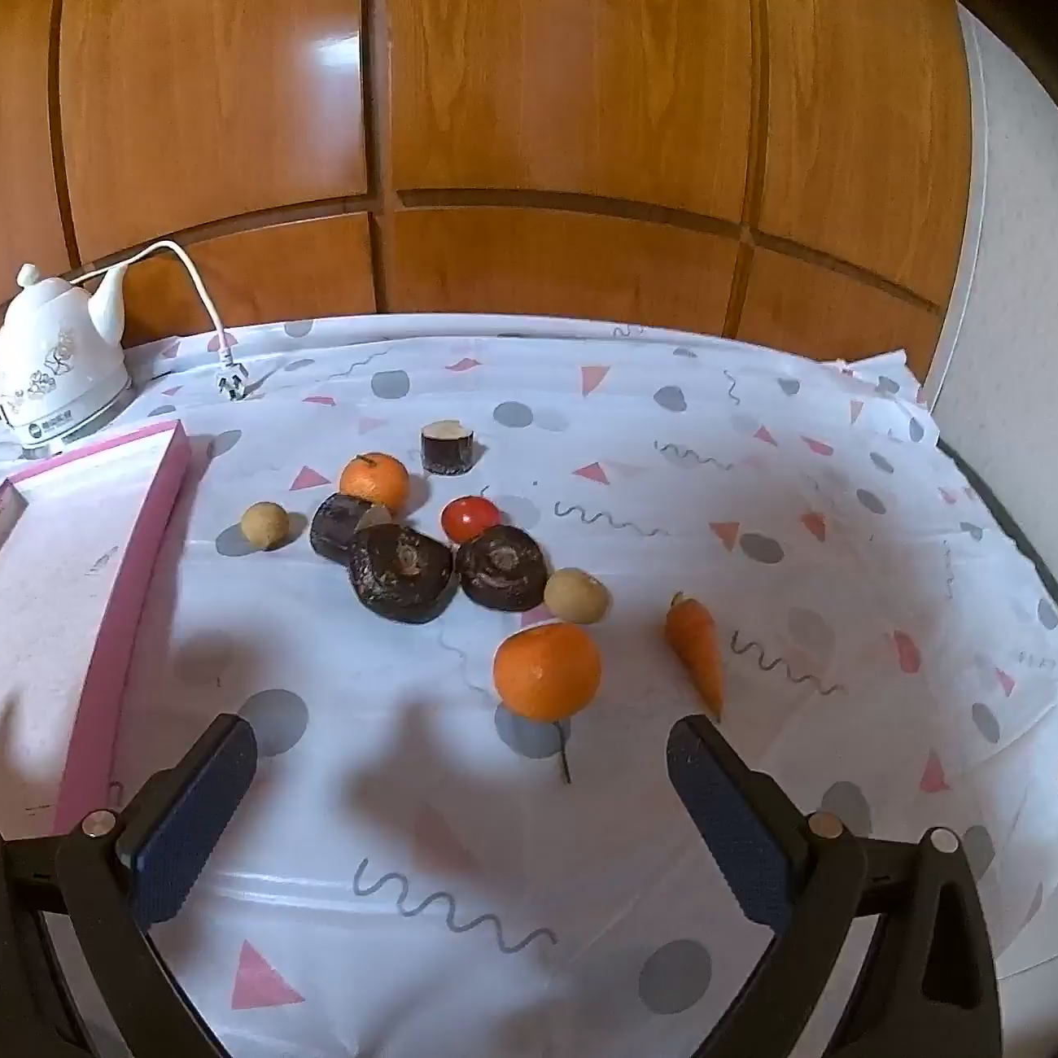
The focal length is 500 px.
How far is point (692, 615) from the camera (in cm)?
20.9
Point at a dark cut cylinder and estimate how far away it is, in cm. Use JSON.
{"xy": [340, 524], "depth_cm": 23.1}
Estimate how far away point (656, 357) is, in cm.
45.4
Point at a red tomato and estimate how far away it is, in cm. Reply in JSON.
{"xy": [469, 518], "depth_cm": 25.4}
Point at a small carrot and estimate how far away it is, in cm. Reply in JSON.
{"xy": [695, 652], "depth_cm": 20.3}
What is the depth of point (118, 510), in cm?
28.5
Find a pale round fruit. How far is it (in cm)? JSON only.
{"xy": [576, 595], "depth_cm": 21.7}
